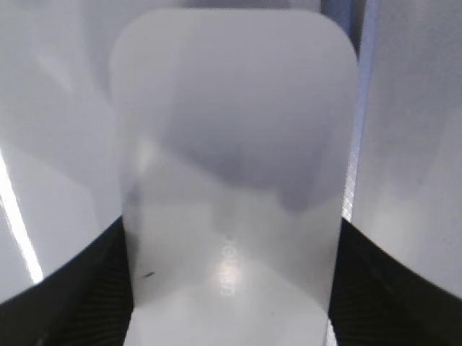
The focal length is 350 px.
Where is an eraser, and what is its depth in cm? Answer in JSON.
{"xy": [231, 144], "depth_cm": 9.7}
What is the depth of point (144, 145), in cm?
9.7
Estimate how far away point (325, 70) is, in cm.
9.1
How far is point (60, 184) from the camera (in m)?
0.144
